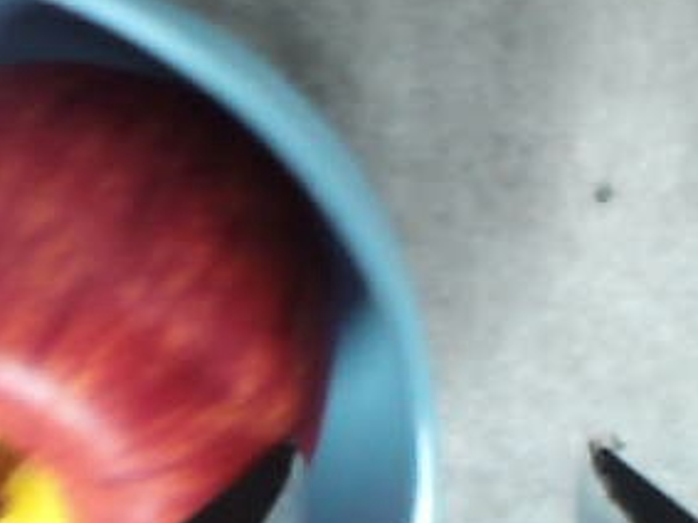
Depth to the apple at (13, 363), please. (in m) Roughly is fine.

0.12 m

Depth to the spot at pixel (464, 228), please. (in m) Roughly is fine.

0.18 m

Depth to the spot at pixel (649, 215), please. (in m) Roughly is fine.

0.17 m

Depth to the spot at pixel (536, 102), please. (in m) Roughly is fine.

0.17 m

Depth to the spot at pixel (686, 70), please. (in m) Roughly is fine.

0.16 m

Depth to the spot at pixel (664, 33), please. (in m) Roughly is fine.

0.16 m

